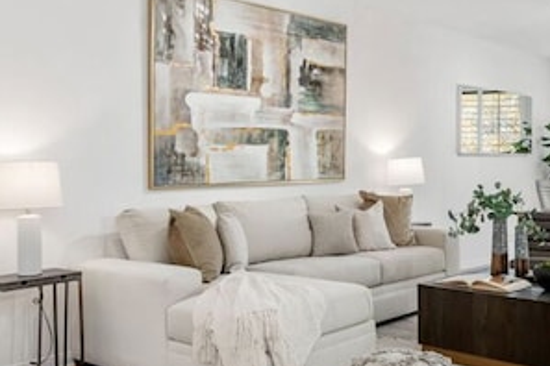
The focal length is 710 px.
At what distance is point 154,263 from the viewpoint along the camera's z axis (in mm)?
4027

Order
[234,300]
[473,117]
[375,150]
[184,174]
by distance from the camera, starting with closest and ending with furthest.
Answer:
[234,300]
[184,174]
[375,150]
[473,117]

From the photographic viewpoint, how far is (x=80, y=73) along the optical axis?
4240 mm

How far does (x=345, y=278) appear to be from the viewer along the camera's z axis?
452 centimetres

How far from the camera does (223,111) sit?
4958mm

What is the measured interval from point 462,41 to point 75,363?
16.9 ft

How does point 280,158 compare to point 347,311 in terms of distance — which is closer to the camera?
point 347,311

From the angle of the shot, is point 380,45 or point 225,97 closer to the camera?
point 225,97

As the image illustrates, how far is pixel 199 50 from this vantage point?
15.7 ft

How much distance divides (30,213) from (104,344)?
0.85 m

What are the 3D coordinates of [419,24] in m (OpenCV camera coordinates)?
(1.41, -1.54, 6.82)

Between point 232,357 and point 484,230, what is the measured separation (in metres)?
5.20

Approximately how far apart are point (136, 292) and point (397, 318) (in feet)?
7.06

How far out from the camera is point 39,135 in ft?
13.3

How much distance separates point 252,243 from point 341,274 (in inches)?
24.1

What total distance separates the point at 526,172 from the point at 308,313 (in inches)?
240

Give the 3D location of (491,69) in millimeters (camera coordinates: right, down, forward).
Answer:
(2448, -1284, 7855)

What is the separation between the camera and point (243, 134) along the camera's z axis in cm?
510

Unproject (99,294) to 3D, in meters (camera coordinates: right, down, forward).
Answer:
(-0.95, 0.61, 3.90)

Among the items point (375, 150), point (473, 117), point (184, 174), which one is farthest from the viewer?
point (473, 117)

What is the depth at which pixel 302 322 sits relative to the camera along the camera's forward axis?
3.28 metres

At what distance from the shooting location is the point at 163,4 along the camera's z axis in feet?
15.1

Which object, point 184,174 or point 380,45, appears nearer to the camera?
point 184,174
